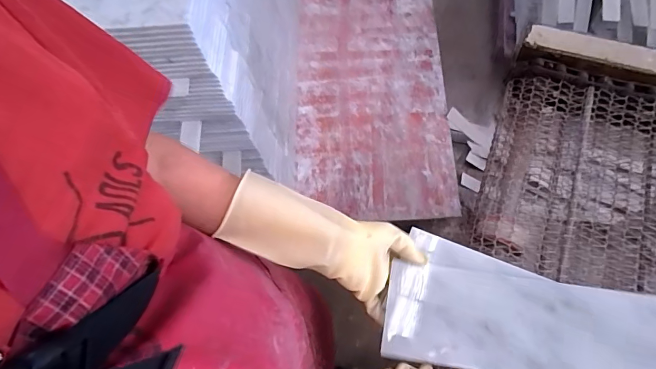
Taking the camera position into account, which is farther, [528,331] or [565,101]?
[565,101]

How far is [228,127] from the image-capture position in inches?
31.63

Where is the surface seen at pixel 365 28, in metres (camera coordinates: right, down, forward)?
(0.138, -0.558, 1.434)

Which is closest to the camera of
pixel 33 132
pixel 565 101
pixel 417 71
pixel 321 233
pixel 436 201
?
pixel 33 132

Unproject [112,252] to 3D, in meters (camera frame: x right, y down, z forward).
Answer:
(-0.107, 0.033, 0.223)

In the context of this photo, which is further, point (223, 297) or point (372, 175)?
point (372, 175)

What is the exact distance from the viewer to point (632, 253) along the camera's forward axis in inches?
19.46

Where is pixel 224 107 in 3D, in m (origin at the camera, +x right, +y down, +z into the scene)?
(-0.181, -0.139, 0.755)

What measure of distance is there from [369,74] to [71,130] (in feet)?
3.865

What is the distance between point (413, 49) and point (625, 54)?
2.801 ft

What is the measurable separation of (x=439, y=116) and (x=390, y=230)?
0.870 meters

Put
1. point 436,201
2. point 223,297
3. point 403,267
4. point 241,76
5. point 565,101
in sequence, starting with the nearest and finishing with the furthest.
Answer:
point 223,297 < point 403,267 < point 565,101 < point 241,76 < point 436,201

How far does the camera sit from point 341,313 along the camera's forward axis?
1187mm

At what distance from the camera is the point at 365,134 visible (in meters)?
1.267

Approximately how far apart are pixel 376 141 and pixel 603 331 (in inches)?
34.41

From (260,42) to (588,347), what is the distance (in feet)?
2.725

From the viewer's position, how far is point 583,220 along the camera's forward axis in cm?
52.0

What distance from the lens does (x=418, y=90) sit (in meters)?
1.308

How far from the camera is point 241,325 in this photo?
13.49 inches

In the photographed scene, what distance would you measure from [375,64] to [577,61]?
788mm

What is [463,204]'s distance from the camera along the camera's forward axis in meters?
1.356

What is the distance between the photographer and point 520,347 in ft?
1.475

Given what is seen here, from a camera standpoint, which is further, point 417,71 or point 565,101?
point 417,71
